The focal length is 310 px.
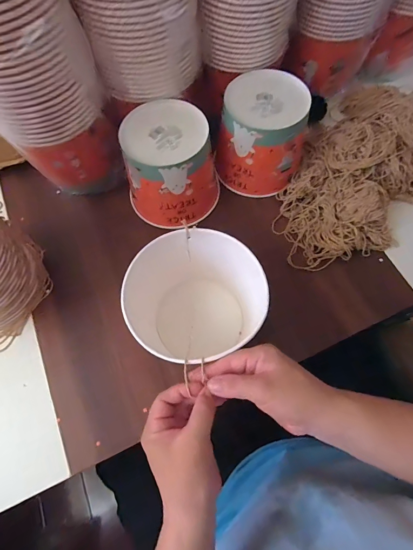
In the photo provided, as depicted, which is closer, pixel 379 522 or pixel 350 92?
pixel 379 522

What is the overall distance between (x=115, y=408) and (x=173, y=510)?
7.70 inches

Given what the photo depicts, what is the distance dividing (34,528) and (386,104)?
150.8 centimetres

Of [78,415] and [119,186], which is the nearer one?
[78,415]

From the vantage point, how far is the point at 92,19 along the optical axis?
37.2 cm

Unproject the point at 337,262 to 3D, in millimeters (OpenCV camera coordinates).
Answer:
(212, -20, 497)

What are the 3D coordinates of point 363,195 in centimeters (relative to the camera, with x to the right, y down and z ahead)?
(24.3, -12.3, 47.7)

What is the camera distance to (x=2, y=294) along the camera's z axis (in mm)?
432

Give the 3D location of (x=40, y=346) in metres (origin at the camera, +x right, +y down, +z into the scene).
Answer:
(-0.254, 0.108, 0.469)

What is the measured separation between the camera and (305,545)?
273 millimetres

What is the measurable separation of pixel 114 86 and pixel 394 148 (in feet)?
1.454

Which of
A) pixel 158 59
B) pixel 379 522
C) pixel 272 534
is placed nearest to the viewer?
pixel 379 522

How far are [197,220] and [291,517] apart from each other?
42.8 cm

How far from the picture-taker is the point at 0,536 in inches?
37.65

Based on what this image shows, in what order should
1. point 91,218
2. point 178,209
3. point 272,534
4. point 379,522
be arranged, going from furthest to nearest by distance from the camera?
point 91,218, point 178,209, point 272,534, point 379,522

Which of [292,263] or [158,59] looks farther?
[292,263]

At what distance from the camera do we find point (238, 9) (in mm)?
444

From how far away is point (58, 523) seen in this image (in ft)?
3.499

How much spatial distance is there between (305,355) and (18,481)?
0.424 meters

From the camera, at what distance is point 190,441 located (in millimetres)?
278

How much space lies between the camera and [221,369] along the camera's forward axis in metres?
0.317

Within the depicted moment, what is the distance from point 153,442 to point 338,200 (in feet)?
1.453

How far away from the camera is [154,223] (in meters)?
0.540
